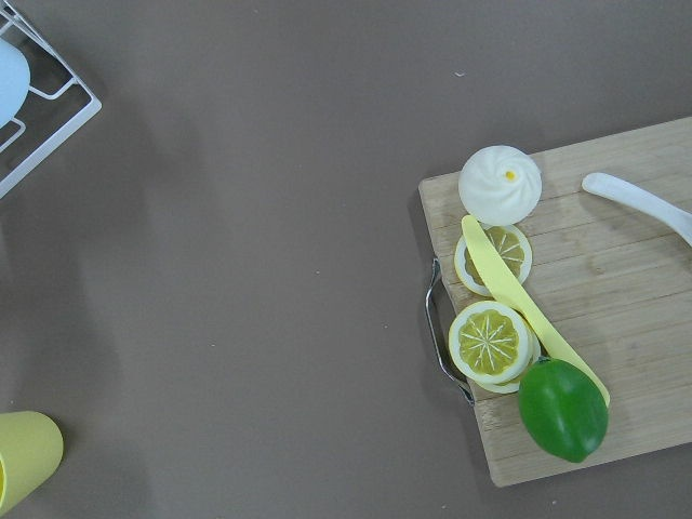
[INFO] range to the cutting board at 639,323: 38 cm
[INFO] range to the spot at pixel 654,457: 38 cm
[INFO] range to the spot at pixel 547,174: 39 cm
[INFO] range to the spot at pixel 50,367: 40 cm
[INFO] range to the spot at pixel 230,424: 39 cm
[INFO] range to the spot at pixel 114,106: 42 cm
